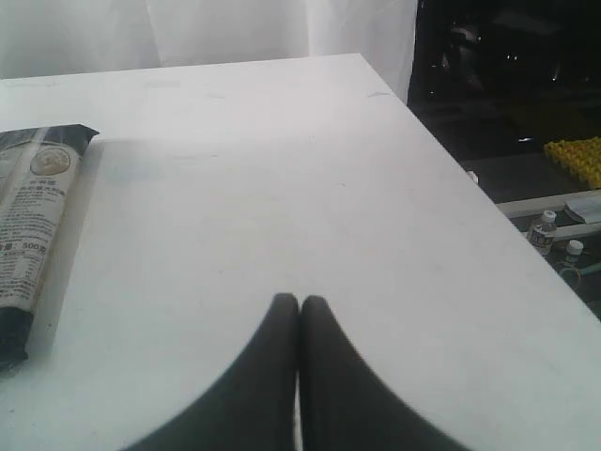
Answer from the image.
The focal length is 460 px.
(1) What forward distance along the gripper's axis separates the fingertips from the long dark-blue noodle packet @ (40, 159) (centimetres)? Digits only.
Solution: 31.3
(2) How far left/right must the TCP travel to sit in line with the long dark-blue noodle packet @ (40, 159) (centimetres)? Digits only. Positive means right.
Solution: -23.0
